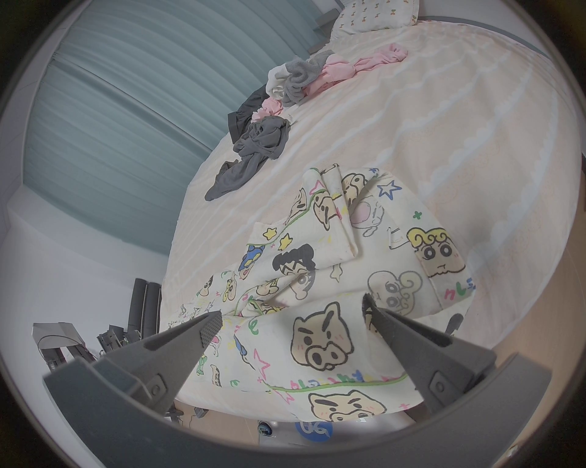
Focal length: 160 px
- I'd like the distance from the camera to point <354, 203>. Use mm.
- 163 millimetres.
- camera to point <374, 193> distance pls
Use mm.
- 150 millimetres.
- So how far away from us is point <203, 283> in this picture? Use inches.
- 12.9 inches.
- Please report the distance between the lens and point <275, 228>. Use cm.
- 22.6 centimetres.
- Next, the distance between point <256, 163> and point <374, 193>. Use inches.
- 11.1 inches.
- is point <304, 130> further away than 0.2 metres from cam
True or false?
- True.
